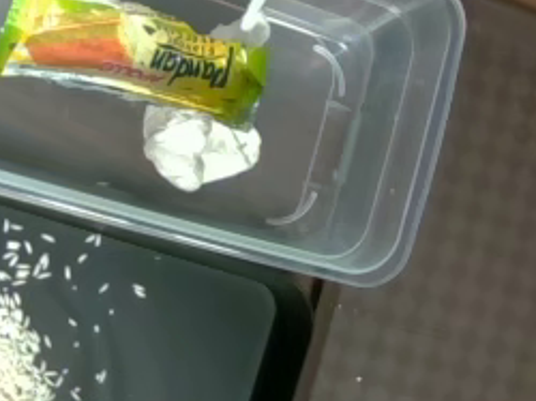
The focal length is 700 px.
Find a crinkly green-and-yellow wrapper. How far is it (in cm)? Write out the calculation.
Location: (80, 41)
Endpoints: (5, 23), (265, 79)
Apparent size = sqrt((265 - 5)^2 + (79 - 23)^2) = 266 px
Real size ≈ 13.2 cm
Distance = focal length * real size / apparent size = 700 * 13.2 / 266 = 34.7 cm
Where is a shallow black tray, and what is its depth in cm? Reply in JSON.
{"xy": [224, 316], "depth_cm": 37.5}
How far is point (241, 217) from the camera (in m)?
0.377
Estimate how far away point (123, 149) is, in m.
0.368
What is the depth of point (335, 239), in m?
0.331
